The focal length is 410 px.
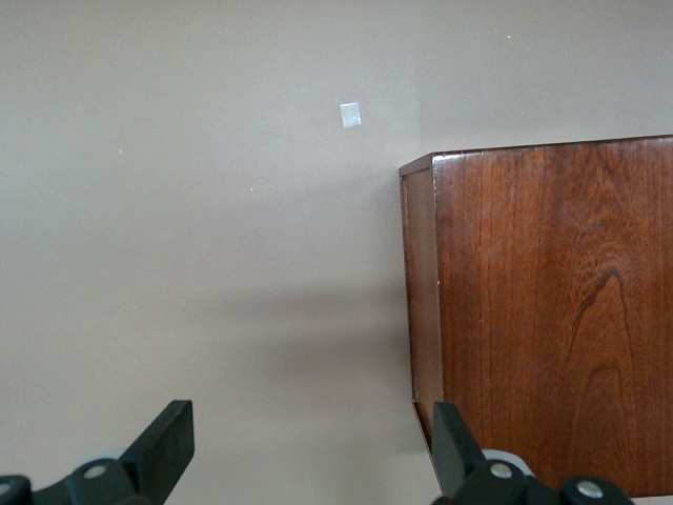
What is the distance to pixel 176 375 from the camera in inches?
23.17

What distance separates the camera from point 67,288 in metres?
0.570

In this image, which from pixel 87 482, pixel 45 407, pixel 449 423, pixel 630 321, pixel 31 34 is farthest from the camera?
pixel 45 407

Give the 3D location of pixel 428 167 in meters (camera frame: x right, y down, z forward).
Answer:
(0.079, -0.079, 0.361)

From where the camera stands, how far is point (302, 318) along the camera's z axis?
0.577m

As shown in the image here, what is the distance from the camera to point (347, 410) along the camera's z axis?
59.8 cm

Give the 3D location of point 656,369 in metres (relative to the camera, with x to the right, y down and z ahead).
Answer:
(0.293, 0.104, 0.373)

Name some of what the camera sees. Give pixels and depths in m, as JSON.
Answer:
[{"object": "box", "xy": [547, 305], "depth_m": 0.363}]

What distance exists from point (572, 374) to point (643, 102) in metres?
0.400

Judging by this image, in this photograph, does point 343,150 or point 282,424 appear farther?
point 282,424

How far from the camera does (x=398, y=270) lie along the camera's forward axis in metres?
0.568

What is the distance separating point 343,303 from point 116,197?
343mm

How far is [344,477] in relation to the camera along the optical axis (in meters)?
0.613

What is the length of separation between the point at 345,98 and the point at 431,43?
131mm

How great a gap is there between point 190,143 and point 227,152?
5.0cm

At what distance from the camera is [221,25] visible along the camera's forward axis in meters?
0.520

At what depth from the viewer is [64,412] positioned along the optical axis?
597mm

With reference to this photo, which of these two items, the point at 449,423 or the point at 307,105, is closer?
the point at 449,423
